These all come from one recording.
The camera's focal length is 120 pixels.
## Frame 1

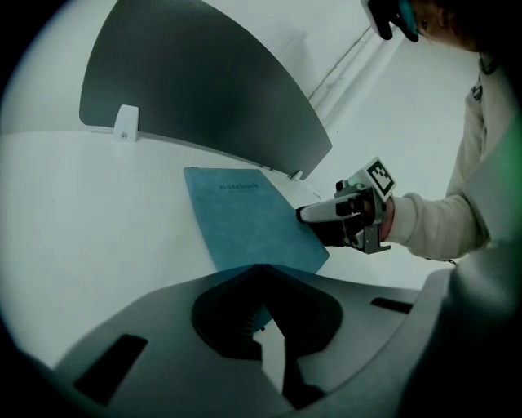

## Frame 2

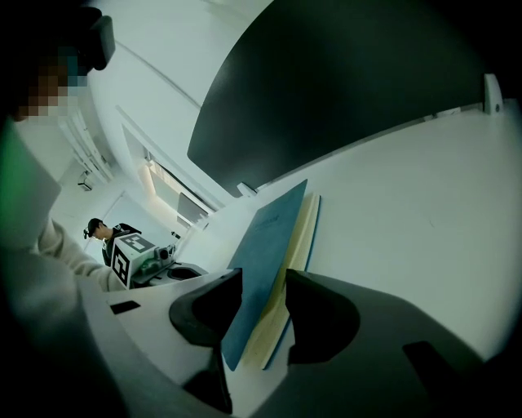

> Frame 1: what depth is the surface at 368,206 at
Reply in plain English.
Looks like 15.8 centimetres.
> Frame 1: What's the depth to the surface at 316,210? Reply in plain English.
Roughly 17.0 centimetres from the viewpoint.
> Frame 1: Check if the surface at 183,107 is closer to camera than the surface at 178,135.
yes
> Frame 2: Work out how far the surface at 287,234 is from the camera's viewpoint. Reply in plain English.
13.5 centimetres.
